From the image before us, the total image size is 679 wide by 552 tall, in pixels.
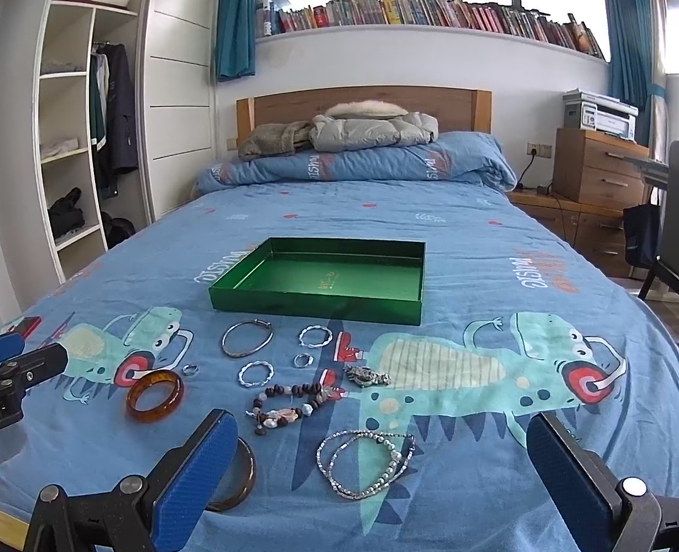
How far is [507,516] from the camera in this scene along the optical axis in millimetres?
185

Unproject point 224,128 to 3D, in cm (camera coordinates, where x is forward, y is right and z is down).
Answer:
(212.5, -81.9, -103.4)

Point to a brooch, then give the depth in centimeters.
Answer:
(369, 376), 33.6 centimeters

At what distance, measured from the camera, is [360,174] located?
60.27 inches

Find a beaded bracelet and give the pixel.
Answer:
(286, 405)

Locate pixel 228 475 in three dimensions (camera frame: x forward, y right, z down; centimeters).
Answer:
(24.9, -10.3, 16.9)

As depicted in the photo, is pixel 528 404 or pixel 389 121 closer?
pixel 528 404

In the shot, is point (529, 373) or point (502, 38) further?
point (502, 38)

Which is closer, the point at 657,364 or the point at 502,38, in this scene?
the point at 657,364

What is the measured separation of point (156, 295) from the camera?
0.55 meters

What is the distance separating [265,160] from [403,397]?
1.54m

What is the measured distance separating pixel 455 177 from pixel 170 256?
4.168ft

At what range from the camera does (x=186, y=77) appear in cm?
170.6

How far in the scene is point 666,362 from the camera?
27.1cm

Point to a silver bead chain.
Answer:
[366, 463]

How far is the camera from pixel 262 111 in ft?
6.51

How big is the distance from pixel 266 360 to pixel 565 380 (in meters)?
0.34

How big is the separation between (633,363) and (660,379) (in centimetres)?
4.4

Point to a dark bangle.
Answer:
(242,480)

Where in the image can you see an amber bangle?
(155, 389)

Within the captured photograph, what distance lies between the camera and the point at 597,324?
1.233ft

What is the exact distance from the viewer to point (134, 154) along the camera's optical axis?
4.832ft

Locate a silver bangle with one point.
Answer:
(247, 339)
